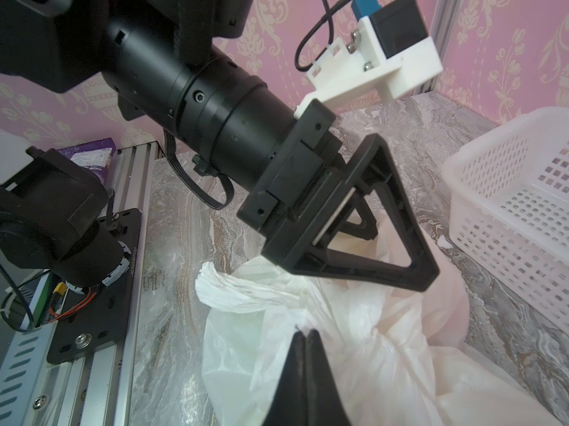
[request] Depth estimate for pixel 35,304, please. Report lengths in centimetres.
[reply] 32.5 cm
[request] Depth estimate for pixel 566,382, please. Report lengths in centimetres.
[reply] 19.9 cm
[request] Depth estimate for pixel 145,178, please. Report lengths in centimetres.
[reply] 47.4 cm
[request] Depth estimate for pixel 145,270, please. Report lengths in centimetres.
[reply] 33.8 cm
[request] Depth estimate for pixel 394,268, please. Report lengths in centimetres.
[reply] 12.0 cm
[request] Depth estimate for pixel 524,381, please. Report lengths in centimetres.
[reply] 20.5 cm
